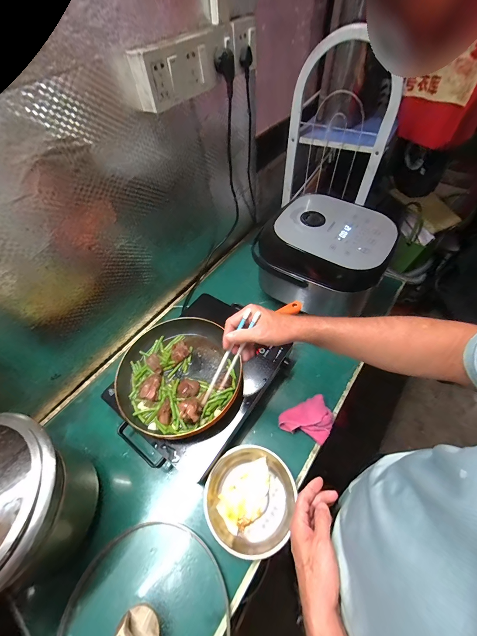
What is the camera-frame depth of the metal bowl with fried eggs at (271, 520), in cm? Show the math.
Opposite edges: (250, 444), (250, 561)
Actual span parallel to the image plane ≈ 23.4 cm
Apparent span = 561 - 444 = 117 px
Focal length ≈ 260 px
Depth = focal length × actual span / apparent span = 260 × 23.4 / 117 = 52.0 cm
